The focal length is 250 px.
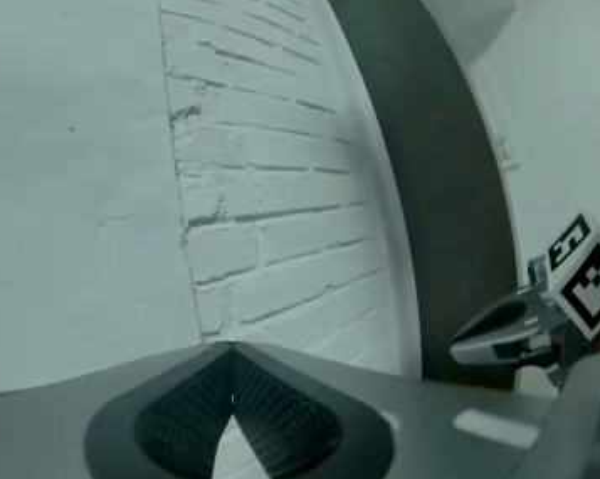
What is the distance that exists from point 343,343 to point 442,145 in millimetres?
447

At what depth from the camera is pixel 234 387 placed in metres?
0.099

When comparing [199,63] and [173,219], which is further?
[199,63]

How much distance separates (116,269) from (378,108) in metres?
0.628

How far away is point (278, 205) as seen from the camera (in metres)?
0.337

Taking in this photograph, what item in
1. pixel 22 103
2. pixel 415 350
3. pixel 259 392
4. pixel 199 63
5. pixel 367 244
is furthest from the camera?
pixel 415 350

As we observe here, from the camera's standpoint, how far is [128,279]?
194 mm

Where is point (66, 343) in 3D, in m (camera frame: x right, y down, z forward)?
(-0.189, 0.093, 0.148)

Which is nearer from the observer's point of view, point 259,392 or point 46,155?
point 259,392

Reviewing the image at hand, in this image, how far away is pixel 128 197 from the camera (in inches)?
7.95

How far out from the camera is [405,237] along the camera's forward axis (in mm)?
588

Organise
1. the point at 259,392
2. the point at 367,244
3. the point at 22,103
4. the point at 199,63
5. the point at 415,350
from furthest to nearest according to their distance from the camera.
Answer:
the point at 415,350, the point at 367,244, the point at 199,63, the point at 22,103, the point at 259,392

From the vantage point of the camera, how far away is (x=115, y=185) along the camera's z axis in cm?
19.3

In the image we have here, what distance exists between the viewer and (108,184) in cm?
18.9

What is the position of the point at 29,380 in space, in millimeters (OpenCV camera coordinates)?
(-212, 124, 120)

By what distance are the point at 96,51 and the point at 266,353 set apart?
34.0 cm

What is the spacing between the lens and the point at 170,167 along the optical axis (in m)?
0.235

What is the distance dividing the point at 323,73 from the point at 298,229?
1.180ft

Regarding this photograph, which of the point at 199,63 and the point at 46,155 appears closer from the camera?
the point at 46,155

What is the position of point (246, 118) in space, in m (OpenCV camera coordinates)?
(-0.069, -0.167, 0.321)

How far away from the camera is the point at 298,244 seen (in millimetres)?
354

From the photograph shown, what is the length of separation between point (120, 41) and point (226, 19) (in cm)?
19.9
